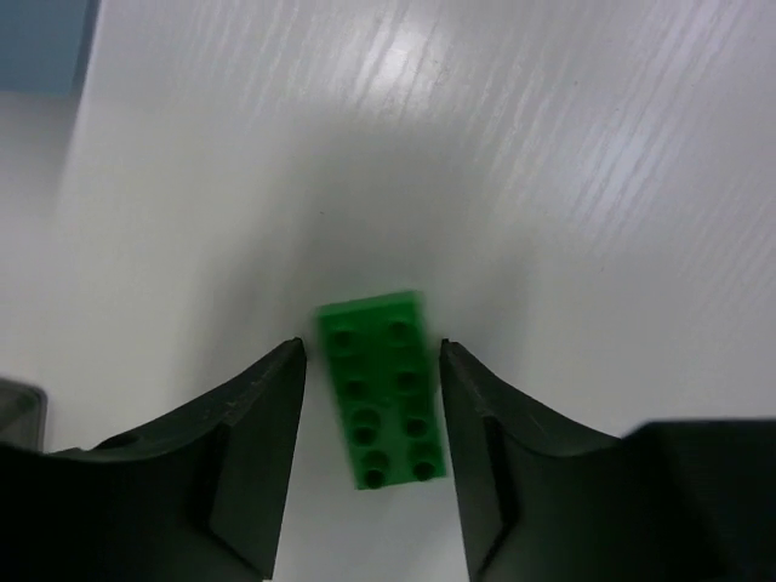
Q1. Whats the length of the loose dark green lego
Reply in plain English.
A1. The longest side of the loose dark green lego is approximately 61 millimetres.

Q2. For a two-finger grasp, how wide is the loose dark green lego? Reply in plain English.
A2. For the loose dark green lego, the width is 30 millimetres.

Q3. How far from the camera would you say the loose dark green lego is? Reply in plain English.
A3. The range from the camera to the loose dark green lego is 143 millimetres.

